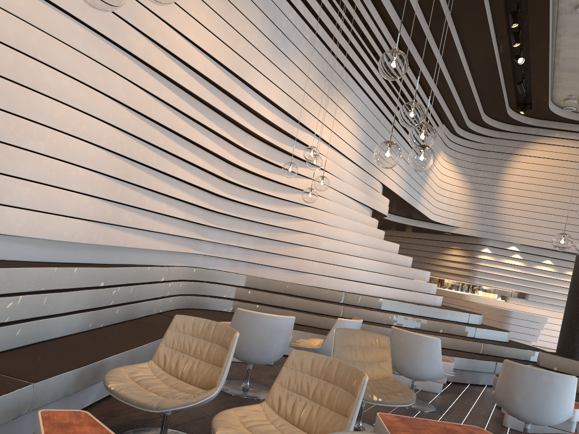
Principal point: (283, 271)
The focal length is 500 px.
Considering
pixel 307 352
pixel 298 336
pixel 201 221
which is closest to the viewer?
pixel 307 352

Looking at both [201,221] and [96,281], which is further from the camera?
[201,221]

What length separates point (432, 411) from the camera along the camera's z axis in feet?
16.5

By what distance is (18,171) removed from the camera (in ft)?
9.99

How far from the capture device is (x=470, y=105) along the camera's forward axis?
12.0 meters

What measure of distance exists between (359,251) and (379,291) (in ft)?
2.19

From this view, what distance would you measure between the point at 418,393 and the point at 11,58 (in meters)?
4.97

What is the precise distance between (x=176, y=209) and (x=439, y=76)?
741cm

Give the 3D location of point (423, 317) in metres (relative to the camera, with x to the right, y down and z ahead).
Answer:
(2.10, 0.70, 7.50)

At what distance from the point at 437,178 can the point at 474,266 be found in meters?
2.91

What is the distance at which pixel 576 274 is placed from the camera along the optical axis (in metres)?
5.90

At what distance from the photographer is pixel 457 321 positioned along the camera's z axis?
25.4 ft

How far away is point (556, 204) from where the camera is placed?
43.0 feet

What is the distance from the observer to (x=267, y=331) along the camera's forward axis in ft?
13.9

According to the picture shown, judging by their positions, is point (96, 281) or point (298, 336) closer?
point (96, 281)

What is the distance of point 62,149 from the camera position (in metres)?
3.30

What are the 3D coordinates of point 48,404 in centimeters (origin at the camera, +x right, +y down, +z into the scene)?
(-138, 79, 292)

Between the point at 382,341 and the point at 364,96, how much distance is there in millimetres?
4718

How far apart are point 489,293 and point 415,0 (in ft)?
30.7

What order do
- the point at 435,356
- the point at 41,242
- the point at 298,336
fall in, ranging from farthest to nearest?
the point at 298,336 → the point at 435,356 → the point at 41,242

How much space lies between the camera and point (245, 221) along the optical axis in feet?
21.0

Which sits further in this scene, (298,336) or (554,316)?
(554,316)

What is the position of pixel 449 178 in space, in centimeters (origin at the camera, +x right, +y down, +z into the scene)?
(447, -250, 1346)
